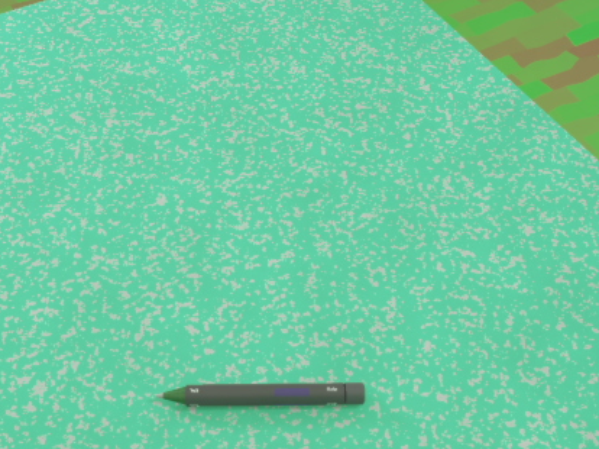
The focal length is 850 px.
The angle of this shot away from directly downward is 42°.
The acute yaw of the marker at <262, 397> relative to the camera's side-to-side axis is 1°.
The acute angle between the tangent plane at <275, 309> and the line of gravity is 90°.
